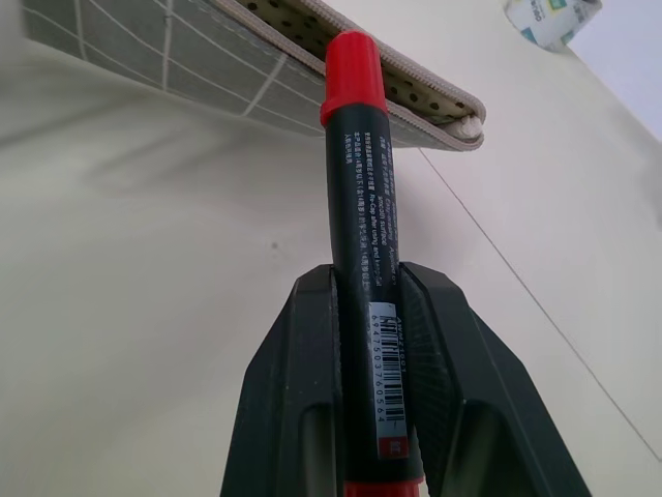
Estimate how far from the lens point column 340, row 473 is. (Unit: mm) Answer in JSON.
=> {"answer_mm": 60}
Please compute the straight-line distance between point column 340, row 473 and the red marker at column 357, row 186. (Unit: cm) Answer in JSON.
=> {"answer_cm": 5.7}
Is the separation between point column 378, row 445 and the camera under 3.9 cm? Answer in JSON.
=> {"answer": false}
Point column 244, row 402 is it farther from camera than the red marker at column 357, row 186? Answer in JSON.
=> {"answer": false}
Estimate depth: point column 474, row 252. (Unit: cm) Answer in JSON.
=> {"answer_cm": 26.6}
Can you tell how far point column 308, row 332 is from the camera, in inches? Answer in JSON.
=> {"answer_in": 2.6}
